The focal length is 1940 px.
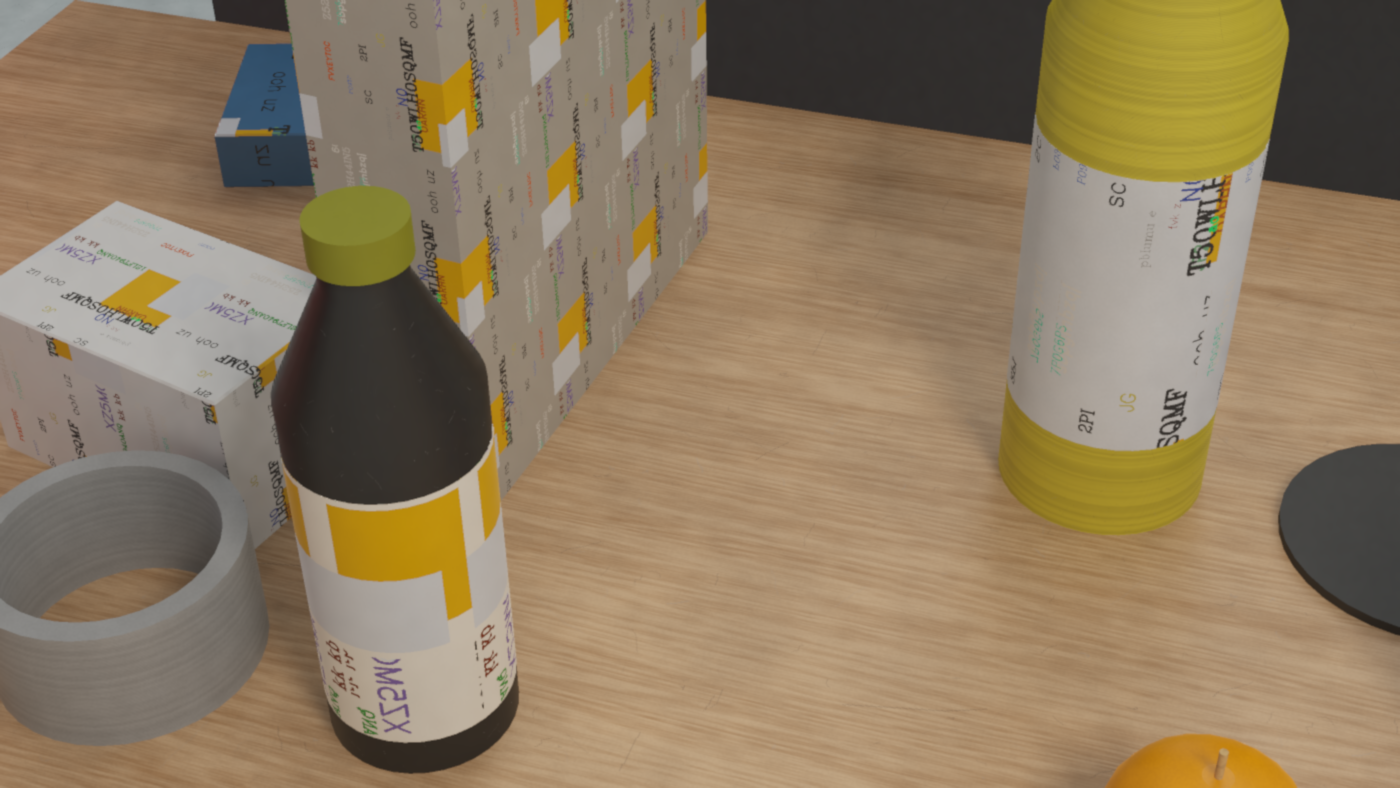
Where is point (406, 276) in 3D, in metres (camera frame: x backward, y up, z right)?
(-0.534, 0.032, -0.081)

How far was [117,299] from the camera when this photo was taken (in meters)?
0.705

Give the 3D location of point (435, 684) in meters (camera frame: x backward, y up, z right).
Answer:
(-0.597, -0.089, -0.081)

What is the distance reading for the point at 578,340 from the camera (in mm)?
754

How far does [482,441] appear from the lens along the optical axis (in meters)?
0.563

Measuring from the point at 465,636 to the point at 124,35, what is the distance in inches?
21.68

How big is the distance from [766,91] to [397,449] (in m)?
0.624

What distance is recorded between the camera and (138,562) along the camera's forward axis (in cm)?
69.5

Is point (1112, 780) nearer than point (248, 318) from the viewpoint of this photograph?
Yes

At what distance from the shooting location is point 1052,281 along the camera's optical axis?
0.655 m

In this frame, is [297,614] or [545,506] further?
[545,506]

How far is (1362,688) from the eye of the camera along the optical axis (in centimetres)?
64.4

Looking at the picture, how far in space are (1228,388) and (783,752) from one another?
0.262 metres

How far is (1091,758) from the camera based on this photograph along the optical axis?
0.622 m

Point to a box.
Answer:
(151, 351)

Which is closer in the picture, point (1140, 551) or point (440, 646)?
point (440, 646)

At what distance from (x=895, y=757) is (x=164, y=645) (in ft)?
0.772

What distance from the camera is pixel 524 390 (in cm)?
71.8
